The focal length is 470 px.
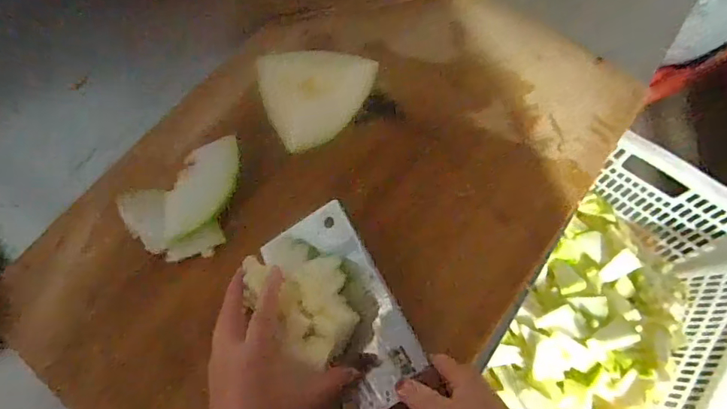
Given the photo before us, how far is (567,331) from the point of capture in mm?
733

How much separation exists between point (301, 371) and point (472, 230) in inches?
9.20

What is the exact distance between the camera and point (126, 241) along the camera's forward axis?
0.486m

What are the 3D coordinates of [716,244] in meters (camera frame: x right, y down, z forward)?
(0.544, 0.061, 0.784)

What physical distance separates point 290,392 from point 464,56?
423mm

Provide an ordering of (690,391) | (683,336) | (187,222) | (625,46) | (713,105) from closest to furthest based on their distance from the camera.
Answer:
(187,222)
(690,391)
(683,336)
(625,46)
(713,105)

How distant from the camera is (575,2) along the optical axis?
0.869 meters

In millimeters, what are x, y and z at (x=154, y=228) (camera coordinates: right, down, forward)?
(-222, 25, 488)

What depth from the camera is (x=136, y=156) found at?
510 millimetres

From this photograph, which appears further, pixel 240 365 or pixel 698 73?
pixel 698 73

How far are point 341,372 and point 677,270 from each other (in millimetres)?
706

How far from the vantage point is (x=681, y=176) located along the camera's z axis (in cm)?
76.4

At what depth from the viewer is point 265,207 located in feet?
1.686

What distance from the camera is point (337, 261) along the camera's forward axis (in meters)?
0.463

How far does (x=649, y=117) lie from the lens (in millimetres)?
1576

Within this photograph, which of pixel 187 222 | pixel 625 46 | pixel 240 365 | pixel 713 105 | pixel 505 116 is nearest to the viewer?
pixel 240 365

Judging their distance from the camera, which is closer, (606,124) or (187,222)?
(187,222)

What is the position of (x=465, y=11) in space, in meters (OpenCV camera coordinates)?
(0.127, -0.243, 0.598)

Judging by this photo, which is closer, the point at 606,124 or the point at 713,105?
the point at 606,124

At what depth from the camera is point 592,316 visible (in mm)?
739

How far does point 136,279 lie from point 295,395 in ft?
0.691

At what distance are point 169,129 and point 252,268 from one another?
21.5 cm

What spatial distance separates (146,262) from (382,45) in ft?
1.217
